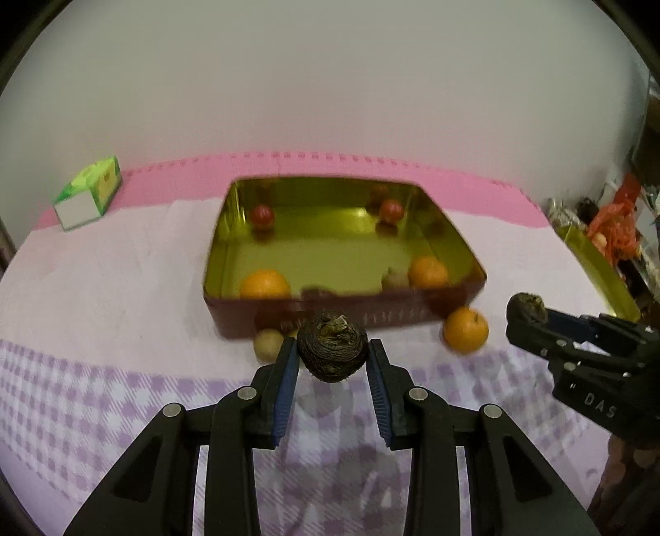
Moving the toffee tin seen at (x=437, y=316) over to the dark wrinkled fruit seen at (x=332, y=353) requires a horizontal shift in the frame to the left.
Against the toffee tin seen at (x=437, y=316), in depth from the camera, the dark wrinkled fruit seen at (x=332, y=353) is closer.
